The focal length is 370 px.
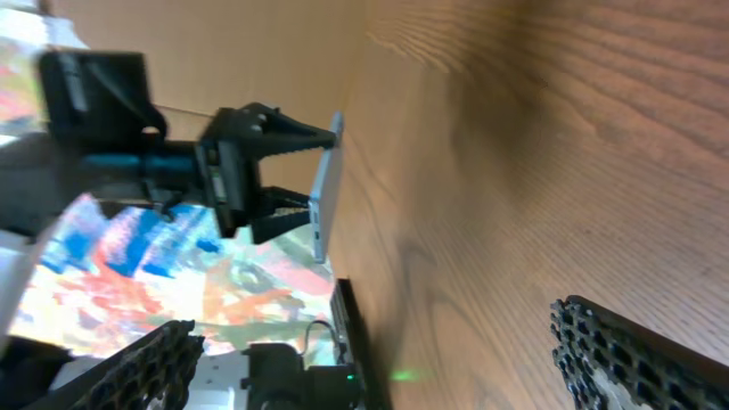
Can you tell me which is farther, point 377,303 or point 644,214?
point 377,303

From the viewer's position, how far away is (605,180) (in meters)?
0.22

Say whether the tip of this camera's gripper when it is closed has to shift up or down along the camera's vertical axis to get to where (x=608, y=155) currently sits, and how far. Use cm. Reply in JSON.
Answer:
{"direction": "up", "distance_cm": 6.4}

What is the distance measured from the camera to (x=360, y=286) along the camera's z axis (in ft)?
1.99

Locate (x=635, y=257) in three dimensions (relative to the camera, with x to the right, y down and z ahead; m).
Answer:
(0.151, 0.030, 0.201)

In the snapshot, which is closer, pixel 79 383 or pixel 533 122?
pixel 79 383

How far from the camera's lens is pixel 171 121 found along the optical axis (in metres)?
0.83

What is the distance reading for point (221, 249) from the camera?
1.02 meters

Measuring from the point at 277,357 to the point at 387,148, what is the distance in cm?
33.4

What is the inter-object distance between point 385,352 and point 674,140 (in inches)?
15.52

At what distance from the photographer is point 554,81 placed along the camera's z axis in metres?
0.28

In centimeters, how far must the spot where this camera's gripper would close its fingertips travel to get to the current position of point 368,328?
48.0

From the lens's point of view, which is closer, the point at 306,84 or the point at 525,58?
the point at 525,58

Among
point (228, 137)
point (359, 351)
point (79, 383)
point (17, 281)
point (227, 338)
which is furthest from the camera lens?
point (227, 338)

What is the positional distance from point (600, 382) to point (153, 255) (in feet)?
3.62

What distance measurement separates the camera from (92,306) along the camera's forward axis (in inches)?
40.21

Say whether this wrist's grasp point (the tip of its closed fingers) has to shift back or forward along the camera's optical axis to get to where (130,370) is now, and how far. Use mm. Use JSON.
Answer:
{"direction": "back", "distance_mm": 22}

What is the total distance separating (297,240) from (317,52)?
0.51 metres

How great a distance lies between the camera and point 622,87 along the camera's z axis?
0.729ft

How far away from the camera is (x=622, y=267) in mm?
207

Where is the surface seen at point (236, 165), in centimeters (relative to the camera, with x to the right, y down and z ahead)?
(-9.5, -2.8, 28.2)

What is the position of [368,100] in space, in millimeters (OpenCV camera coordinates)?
(14, -194, 703)

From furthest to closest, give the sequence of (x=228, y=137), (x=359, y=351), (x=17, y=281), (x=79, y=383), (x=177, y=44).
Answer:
(x=177, y=44)
(x=359, y=351)
(x=17, y=281)
(x=228, y=137)
(x=79, y=383)

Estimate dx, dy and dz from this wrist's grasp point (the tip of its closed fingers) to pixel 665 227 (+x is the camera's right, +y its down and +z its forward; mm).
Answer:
(158, -22, 94)

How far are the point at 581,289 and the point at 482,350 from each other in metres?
0.11

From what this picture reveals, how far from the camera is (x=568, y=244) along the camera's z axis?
24.2 cm

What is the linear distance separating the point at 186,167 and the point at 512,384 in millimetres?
299
